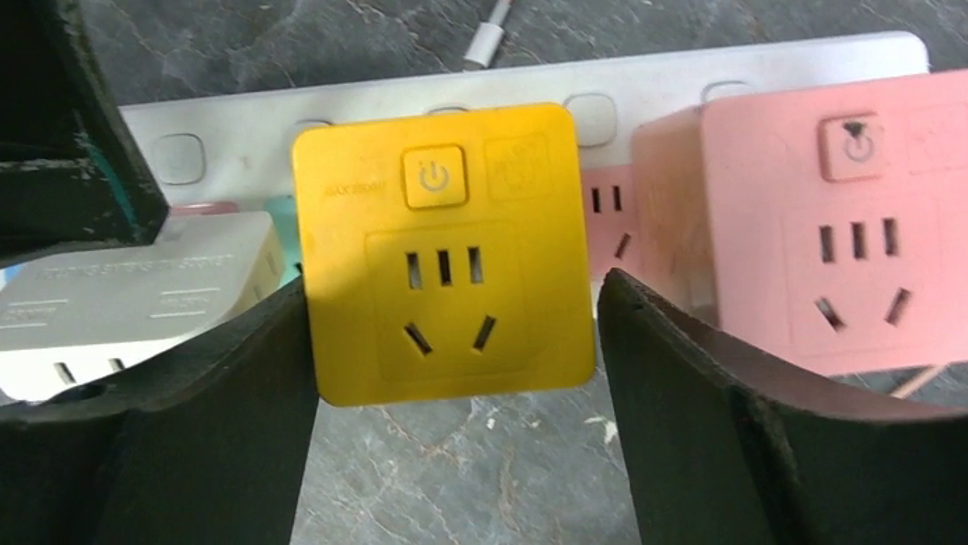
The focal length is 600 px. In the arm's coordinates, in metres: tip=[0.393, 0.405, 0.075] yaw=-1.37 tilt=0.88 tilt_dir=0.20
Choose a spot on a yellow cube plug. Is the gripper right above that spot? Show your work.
Yellow cube plug: at (440, 246)
Where the gripper would land: (464, 280)
Offset right in the image ≈ -0.004 m
Offset up in the image ≈ 0.010 m
Image right, in the arm's axes = (cos(yaw), sin(yaw)) = (cos(-1.37), sin(-1.37)) = (0.199, -0.980)
Image up, in the arm's axes = (-sin(yaw), cos(yaw)) = (0.980, 0.199)
Move = offset right * image right + offset up * image up = -0.004 * (0.199, -0.980) + 0.010 * (0.980, 0.199) = (0.009, 0.006) m
New position = tip + move = (0.393, 0.405) + (0.009, 0.006) = (0.402, 0.411) m
Length of the move = sqrt(0.009^2 + 0.006^2) = 0.011 m
Lined up (within 0.02 m)? 0.011 < 0.02, so yes
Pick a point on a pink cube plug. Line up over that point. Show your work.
Pink cube plug: at (844, 226)
Where the gripper would land: (464, 280)
Offset right in the image ≈ 0.076 m
Offset up in the image ≈ 0.014 m
Image right, in the arm's axes = (cos(yaw), sin(yaw)) = (cos(-1.37), sin(-1.37)) = (0.199, -0.980)
Image up, in the arm's axes = (-sin(yaw), cos(yaw)) = (0.980, 0.199)
Move = offset right * image right + offset up * image up = 0.076 * (0.199, -0.980) + 0.014 * (0.980, 0.199) = (0.029, -0.072) m
New position = tip + move = (0.393, 0.405) + (0.029, -0.072) = (0.422, 0.333) m
Length of the move = sqrt(0.029^2 + (-0.072)^2) = 0.078 m
Lined up before the move (within 0.02 m)? 0.078 >= 0.02, so no
